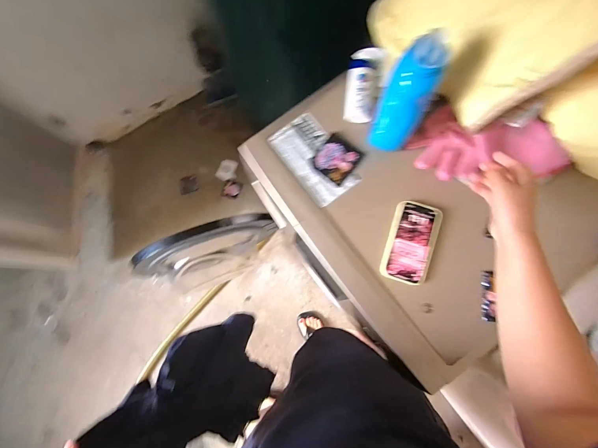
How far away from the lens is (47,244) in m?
1.14

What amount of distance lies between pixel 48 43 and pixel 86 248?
0.81 meters

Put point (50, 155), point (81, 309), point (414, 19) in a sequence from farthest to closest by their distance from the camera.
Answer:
point (81, 309) → point (50, 155) → point (414, 19)

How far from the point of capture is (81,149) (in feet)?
3.99

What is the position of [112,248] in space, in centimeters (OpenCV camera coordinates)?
(-88.7, 11.6, 134.8)

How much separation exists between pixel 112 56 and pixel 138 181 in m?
0.54

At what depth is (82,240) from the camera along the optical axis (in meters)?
1.25

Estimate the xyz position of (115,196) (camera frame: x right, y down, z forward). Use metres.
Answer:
(-0.875, -0.131, 1.351)

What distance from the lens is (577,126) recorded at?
45.8 cm

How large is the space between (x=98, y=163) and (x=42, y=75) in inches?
14.32

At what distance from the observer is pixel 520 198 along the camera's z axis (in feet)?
1.19

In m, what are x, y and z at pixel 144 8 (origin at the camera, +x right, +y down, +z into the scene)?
(-0.651, -0.910, 1.195)

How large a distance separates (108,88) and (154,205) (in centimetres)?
54.7

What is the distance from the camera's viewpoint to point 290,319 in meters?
1.24

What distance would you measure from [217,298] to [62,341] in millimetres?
675

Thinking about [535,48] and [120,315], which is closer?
[535,48]

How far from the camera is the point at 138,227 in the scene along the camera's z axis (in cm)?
141.4

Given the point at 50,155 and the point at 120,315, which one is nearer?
the point at 50,155

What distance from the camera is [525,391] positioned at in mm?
318

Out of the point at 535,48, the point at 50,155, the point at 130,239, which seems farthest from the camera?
the point at 130,239

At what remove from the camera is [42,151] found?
108.7cm

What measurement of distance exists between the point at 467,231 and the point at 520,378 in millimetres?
257

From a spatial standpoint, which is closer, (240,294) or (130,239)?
(240,294)
